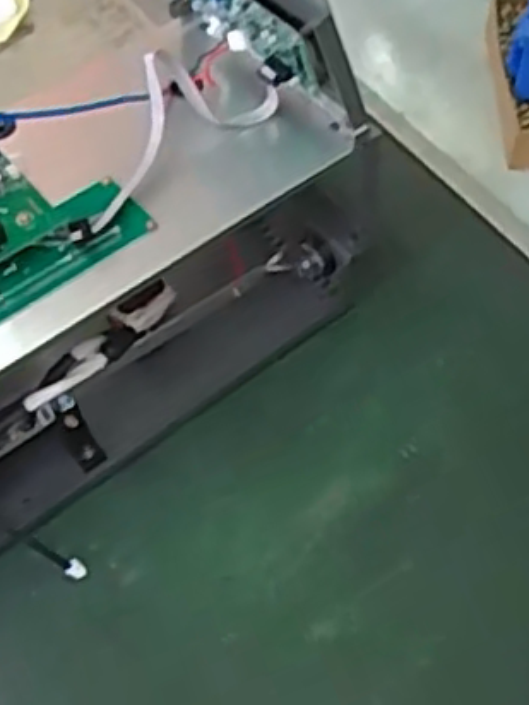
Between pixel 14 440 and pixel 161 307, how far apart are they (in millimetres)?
144

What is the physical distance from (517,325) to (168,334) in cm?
27.6

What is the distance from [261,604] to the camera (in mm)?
691

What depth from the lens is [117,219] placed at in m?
0.624

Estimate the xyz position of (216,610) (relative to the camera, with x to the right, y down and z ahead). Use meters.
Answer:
(-0.034, 0.178, 0.691)

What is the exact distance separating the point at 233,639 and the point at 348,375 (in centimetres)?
21.7

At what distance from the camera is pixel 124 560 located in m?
0.709

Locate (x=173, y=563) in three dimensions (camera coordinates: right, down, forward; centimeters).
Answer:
(-6.5, 15.0, 70.7)

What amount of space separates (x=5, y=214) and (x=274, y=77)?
0.665ft

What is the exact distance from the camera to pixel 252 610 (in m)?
0.690

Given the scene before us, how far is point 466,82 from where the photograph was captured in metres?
0.995

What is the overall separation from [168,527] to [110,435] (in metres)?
0.083

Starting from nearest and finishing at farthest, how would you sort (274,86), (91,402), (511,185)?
1. (274,86)
2. (91,402)
3. (511,185)

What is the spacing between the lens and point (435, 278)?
0.824 meters

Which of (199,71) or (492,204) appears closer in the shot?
(199,71)

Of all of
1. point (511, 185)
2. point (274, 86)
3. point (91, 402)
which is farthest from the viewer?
point (511, 185)

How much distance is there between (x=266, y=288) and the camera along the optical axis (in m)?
0.776

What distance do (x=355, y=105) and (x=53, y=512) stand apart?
1.194 feet

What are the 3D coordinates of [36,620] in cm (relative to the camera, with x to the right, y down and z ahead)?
(-16.0, 18.7, 69.3)

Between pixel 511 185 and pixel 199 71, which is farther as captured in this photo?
pixel 511 185

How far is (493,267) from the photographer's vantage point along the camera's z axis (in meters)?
0.818

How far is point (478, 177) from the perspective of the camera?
37.33 inches

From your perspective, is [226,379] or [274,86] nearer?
[274,86]
